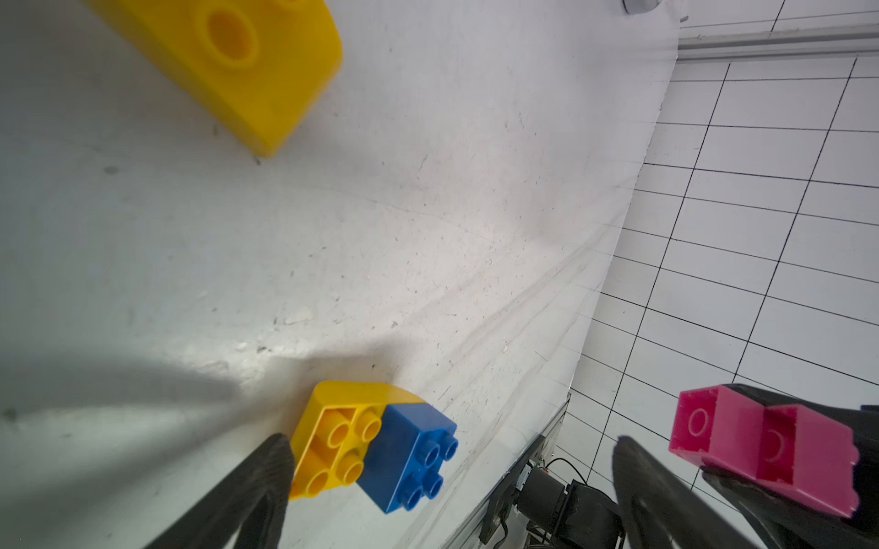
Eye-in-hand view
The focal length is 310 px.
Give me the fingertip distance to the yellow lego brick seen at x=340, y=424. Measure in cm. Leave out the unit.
4.4

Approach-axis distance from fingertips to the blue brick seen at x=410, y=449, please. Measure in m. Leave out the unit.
0.017

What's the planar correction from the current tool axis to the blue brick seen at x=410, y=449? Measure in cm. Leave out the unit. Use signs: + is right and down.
[-1.7, 2.3]

